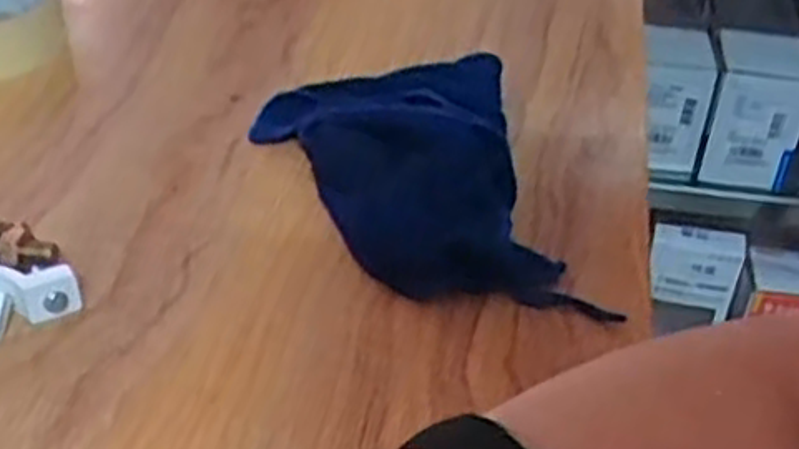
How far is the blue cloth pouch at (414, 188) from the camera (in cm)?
44.9
